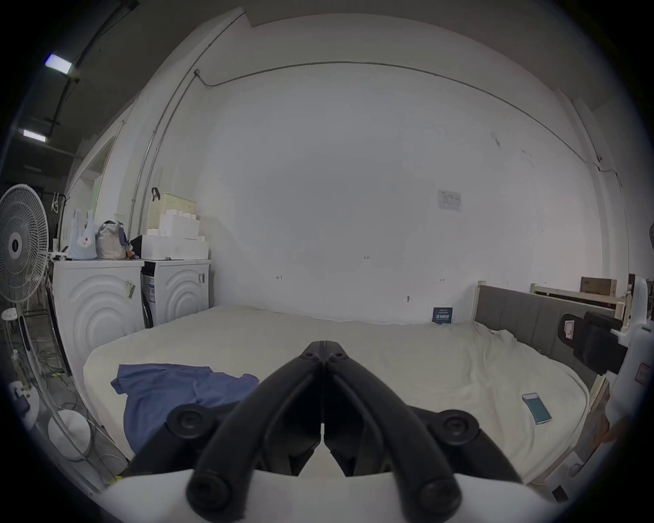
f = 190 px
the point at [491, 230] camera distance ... 4.1 feet.
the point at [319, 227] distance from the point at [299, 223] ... 0.5 feet.
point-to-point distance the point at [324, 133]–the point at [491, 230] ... 5.4 feet.
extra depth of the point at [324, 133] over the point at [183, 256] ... 1.0 feet.
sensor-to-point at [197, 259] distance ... 4.2 feet.
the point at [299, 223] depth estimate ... 4.7 feet.
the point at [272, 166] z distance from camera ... 4.8 feet.
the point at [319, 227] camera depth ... 4.7 feet.
